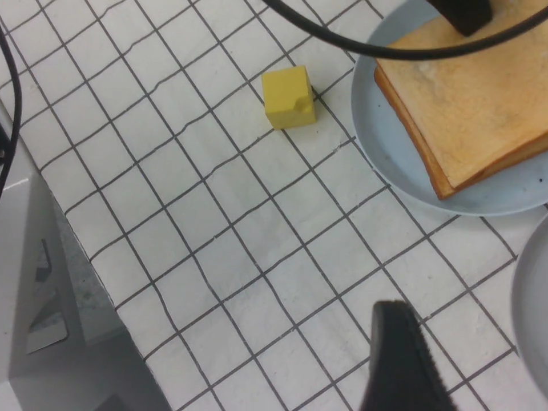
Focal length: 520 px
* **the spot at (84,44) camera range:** 0.497 m
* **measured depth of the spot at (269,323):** 0.397 m
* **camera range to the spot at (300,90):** 0.401 m
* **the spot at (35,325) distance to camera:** 0.558 m
